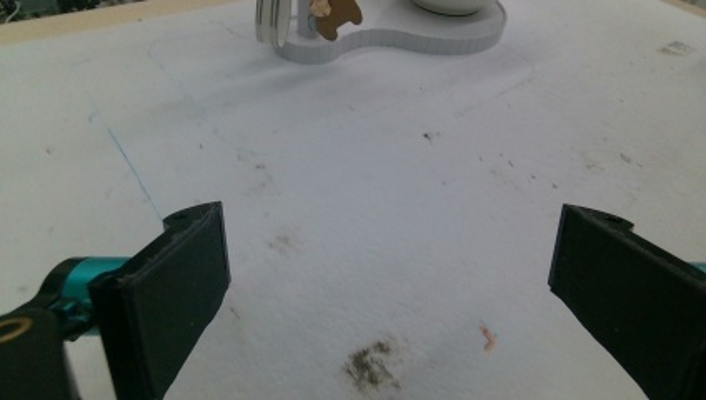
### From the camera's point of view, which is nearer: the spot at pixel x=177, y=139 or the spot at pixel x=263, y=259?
spot at pixel x=263, y=259

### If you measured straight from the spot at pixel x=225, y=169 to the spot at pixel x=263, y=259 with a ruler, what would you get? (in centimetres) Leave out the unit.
6.7

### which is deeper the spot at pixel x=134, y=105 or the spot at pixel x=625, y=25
spot at pixel x=625, y=25

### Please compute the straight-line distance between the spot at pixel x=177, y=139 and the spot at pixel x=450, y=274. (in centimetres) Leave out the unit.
18.2

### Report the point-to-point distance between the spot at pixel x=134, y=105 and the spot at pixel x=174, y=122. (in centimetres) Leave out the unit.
3.3

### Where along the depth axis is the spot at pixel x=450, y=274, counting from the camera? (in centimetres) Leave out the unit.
18.4

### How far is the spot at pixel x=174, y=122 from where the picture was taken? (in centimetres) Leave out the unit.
23.5

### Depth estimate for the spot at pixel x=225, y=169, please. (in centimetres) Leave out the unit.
21.4

